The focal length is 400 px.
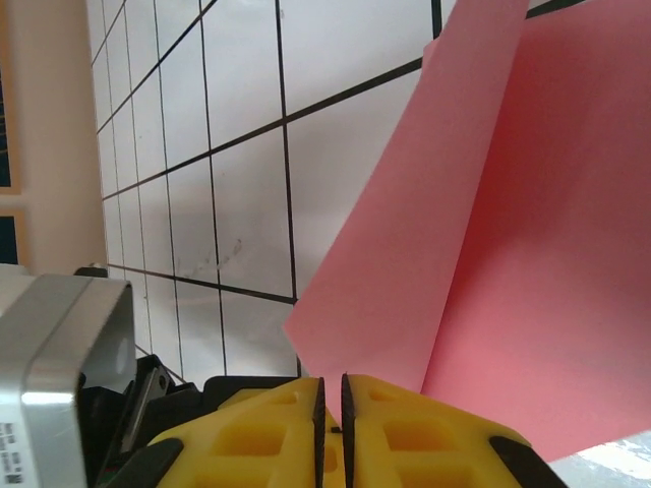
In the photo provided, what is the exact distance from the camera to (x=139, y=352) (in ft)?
1.653

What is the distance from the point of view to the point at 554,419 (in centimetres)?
12.1

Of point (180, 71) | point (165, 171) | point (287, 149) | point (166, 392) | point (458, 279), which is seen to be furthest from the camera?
point (165, 171)

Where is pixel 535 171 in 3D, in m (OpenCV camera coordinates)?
(0.063, -0.023, 0.120)

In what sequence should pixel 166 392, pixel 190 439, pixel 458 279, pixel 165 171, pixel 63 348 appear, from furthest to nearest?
pixel 165 171, pixel 166 392, pixel 458 279, pixel 63 348, pixel 190 439

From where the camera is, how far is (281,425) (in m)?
0.068

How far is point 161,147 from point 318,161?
0.806 ft

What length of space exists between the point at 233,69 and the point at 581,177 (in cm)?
22.1

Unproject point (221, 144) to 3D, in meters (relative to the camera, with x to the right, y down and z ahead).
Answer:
(-0.073, -0.073, 0.282)

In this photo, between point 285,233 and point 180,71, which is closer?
point 285,233

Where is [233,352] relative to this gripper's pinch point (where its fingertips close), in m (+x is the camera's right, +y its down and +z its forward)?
(-0.069, 0.042, 0.201)

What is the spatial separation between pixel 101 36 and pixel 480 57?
598mm

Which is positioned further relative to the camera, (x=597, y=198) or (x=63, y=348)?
(x=597, y=198)

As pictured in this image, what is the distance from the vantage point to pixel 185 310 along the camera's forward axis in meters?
0.366

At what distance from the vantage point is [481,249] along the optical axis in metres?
0.136

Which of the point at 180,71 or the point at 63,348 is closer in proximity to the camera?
the point at 63,348

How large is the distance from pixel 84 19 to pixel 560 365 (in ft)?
2.561

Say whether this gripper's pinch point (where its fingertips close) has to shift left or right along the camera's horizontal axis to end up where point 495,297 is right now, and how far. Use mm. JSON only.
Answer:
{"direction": "right", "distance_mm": 55}

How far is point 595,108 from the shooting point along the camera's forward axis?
0.350 ft

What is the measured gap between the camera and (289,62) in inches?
8.34

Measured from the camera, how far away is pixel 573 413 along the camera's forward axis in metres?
0.117

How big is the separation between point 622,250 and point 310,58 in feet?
0.518

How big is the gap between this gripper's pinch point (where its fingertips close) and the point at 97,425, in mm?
65

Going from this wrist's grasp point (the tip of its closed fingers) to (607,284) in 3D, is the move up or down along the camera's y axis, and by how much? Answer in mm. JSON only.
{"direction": "up", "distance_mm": 25}

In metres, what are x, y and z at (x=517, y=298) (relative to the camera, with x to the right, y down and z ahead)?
(0.061, 0.016, 0.127)

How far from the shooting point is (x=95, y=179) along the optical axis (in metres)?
0.634

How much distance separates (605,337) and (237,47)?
0.249m
